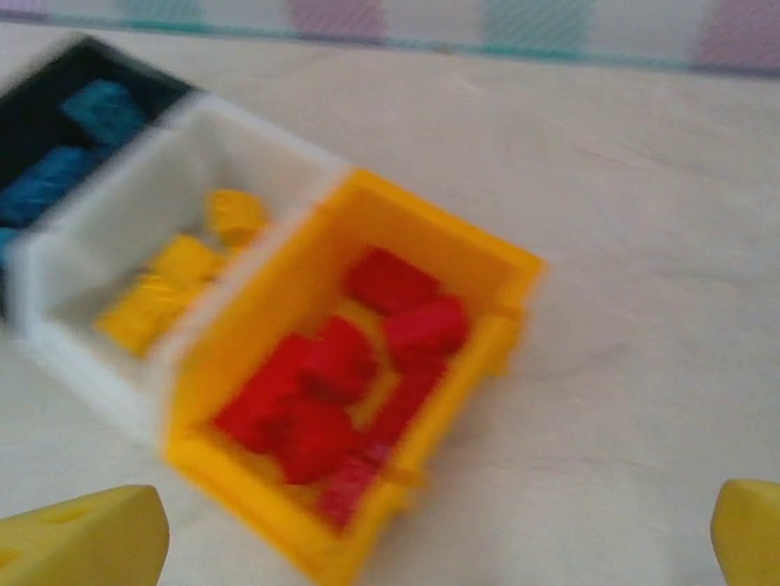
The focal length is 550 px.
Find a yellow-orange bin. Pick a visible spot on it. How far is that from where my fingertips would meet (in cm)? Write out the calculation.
Where the fingertips would meet: pixel (438, 512), depth ≈ 9.3 cm
Yellow-orange bin: pixel (291, 295), depth ≈ 29.4 cm
Forward = object depth - fingertip depth = 29.4 - 9.3 = 20.1 cm
Right of the fingertips ≈ -7.5 cm
Down from the fingertips ≈ -4.0 cm
Distance = √(forward² + right² + down²) = √(20.1² + (-7.5)² + (-4.0)²) = 21.8 cm
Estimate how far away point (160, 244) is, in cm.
35.7
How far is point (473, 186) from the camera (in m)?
0.391
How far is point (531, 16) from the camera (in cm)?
44.5
